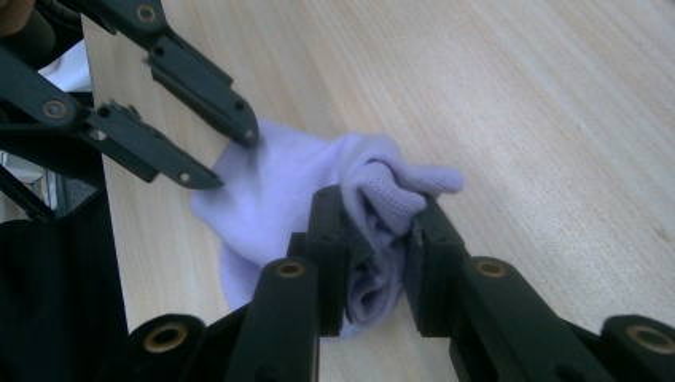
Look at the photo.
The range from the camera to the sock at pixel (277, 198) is 0.107 meters.
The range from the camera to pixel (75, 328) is 0.246 meters.
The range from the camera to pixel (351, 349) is 0.118 meters.
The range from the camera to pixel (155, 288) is 0.152 meters.
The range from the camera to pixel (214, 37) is 0.181 meters.
